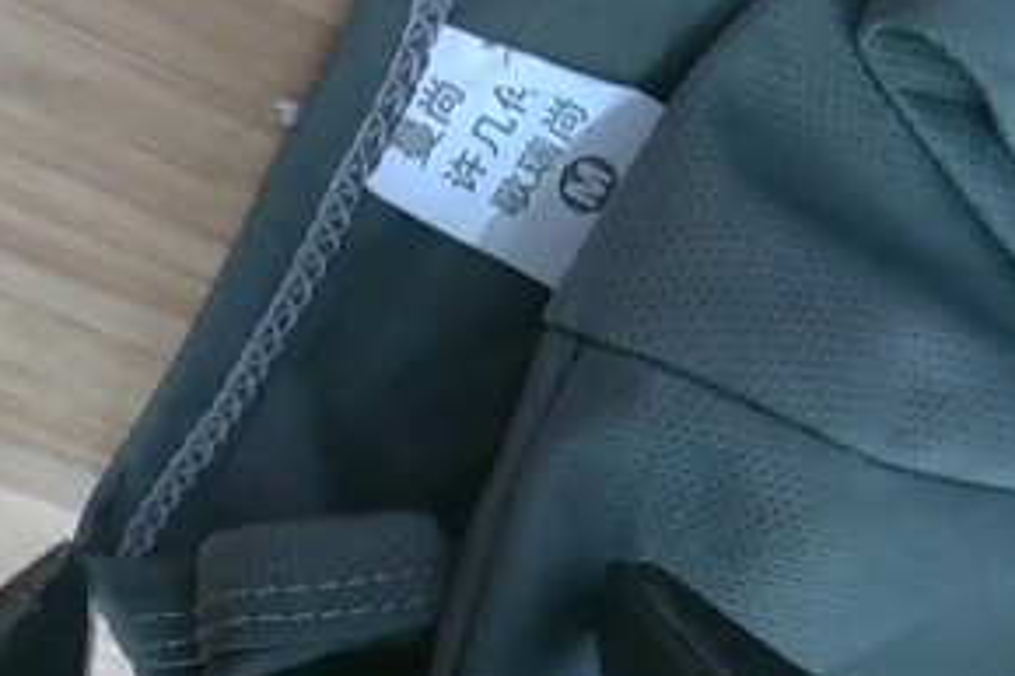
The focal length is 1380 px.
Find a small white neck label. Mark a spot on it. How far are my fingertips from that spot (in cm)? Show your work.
Where the fingertips would meet: pixel (353, 593), depth ≈ 14.9 cm
Small white neck label: pixel (509, 155), depth ≈ 15.3 cm
Forward = object depth - fingertip depth = 15.3 - 14.9 = 0.4 cm
Right of the fingertips ≈ 1.7 cm
Down from the fingertips ≈ -4.8 cm
Distance = √(forward² + right² + down²) = √(0.4² + 1.7² + (-4.8)²) = 5.1 cm
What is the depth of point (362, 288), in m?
0.158
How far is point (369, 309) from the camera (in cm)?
15.9
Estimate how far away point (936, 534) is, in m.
0.154
